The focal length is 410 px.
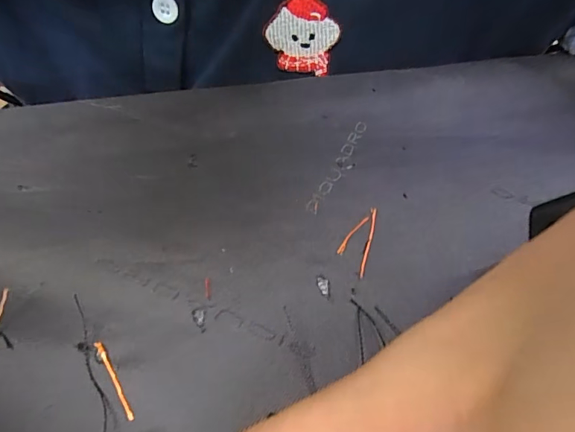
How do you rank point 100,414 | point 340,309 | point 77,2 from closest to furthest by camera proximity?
point 100,414
point 340,309
point 77,2

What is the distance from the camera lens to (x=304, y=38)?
189 millimetres

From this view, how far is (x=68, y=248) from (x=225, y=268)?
0.043 meters

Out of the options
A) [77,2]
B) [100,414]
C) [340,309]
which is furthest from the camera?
[77,2]

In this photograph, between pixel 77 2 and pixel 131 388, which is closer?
pixel 131 388

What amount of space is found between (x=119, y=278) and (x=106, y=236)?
0.015 meters

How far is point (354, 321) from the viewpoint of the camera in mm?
106

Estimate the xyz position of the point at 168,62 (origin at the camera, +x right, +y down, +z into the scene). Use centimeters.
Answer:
(-6.1, -7.8, 21.3)

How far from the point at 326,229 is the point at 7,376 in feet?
0.281

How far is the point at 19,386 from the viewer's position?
0.291 feet

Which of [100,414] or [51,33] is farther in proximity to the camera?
[51,33]

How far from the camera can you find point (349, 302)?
0.109 metres

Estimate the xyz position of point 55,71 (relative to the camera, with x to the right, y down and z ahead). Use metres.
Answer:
(-0.112, -0.070, 0.201)

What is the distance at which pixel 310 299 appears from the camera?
0.358 ft

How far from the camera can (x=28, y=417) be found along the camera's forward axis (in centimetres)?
8.6

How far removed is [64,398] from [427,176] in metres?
0.123

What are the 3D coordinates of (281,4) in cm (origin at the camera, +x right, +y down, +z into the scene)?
(-0.2, -9.2, 18.1)

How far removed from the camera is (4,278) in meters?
0.104

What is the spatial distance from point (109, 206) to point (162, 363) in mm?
52

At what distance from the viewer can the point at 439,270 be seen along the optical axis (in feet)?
0.390

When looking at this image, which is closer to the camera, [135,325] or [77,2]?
[135,325]

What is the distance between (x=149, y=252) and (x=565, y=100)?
7.18 inches

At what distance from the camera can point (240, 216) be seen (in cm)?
12.5
